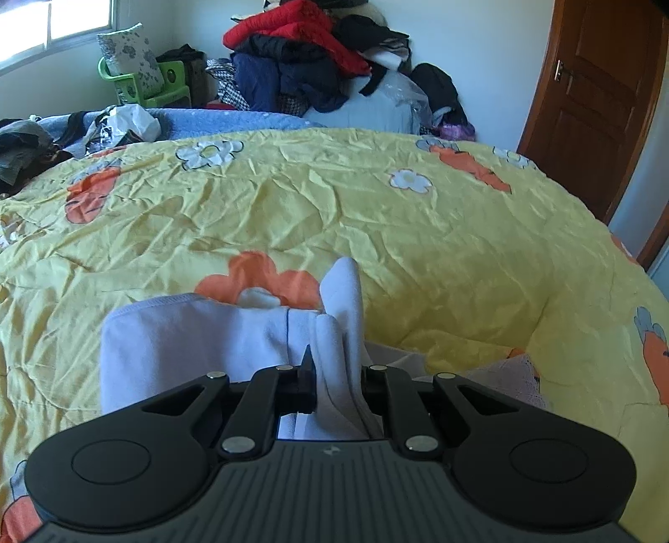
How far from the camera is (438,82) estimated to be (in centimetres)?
139.9

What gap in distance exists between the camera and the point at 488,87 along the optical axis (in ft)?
4.589

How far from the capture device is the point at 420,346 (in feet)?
0.693

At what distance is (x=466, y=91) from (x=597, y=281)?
1.671 m

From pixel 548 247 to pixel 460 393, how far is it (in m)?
0.348

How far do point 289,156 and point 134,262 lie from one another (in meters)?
0.263

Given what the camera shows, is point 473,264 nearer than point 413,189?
Yes

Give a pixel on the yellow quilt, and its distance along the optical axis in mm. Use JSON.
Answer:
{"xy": [418, 233], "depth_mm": 310}

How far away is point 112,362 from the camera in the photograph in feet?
0.477

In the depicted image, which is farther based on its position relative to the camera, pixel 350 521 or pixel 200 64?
pixel 200 64

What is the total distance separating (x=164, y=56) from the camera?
160.4cm

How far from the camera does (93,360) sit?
170 millimetres

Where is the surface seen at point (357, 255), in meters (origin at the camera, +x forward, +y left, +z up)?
(0.274, -0.024, 0.020)

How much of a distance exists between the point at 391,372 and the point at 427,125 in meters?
1.552

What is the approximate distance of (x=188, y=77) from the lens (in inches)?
66.44

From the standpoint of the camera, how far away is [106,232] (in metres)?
0.264

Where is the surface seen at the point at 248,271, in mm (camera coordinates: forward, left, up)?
(239, 64, 5)

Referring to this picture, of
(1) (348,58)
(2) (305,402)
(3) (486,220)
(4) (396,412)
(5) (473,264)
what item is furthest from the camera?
(1) (348,58)
